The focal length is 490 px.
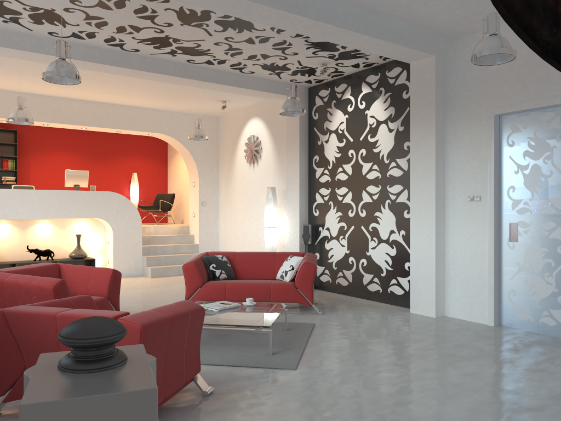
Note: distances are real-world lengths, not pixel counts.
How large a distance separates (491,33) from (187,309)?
3521 millimetres

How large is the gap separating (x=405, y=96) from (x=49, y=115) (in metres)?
6.53

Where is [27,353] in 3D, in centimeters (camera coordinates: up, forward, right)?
(-89, 302, -157)

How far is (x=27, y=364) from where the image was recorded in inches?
120

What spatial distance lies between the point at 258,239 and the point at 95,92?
4.13 metres

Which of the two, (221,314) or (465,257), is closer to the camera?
(221,314)

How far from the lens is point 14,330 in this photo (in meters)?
3.01

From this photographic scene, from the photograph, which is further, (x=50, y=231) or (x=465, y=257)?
(x=50, y=231)

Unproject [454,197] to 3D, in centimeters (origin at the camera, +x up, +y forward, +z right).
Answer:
(16, 613, 219)

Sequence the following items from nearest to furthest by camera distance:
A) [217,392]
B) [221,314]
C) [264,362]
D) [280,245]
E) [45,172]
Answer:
[217,392]
[264,362]
[221,314]
[280,245]
[45,172]

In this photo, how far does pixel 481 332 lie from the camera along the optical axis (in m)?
5.39

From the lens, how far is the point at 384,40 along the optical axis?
558cm

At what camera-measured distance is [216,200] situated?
440 inches

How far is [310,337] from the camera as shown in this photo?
516 centimetres

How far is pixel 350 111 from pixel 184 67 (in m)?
2.62

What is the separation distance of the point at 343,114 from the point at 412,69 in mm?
1592

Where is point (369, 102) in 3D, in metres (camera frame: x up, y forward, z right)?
(1.62, 7.32, 1.34)

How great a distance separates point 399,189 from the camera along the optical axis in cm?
685

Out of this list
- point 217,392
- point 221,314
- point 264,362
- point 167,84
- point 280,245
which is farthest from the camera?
point 280,245

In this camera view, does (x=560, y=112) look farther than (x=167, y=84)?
No

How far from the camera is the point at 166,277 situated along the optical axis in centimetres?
987

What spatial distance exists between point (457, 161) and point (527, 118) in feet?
3.09

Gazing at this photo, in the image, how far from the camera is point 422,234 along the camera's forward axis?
628 centimetres
